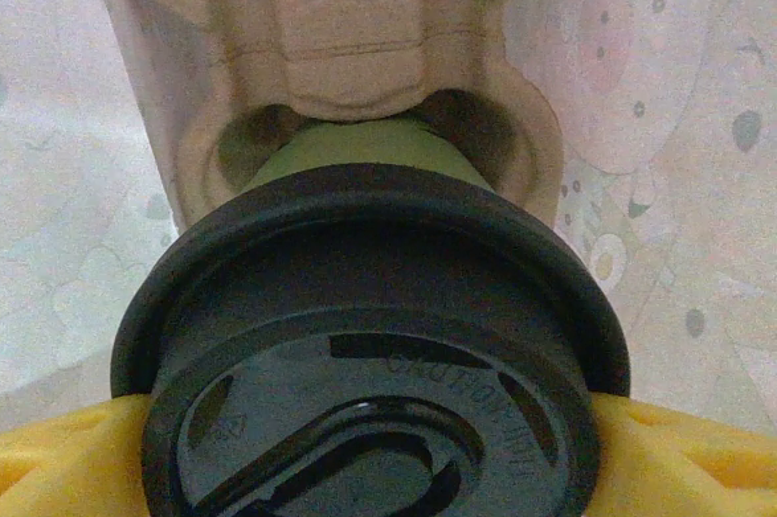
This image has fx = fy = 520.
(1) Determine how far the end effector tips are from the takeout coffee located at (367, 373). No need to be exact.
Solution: Close to 0.03 m.
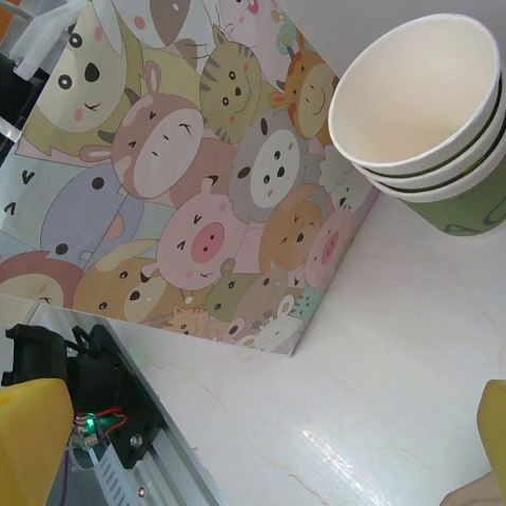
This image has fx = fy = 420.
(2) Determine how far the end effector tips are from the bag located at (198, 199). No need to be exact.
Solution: Close to 0.16 m.
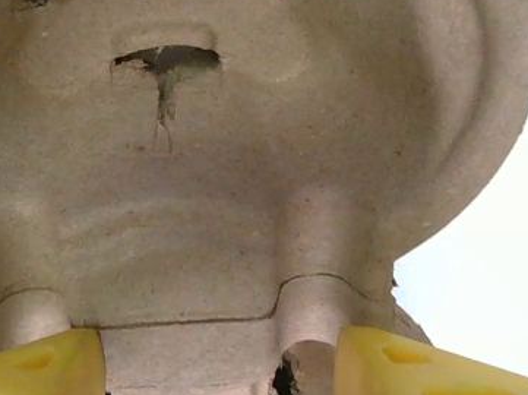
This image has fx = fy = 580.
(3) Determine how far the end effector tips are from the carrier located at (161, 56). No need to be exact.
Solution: Close to 0.06 m.
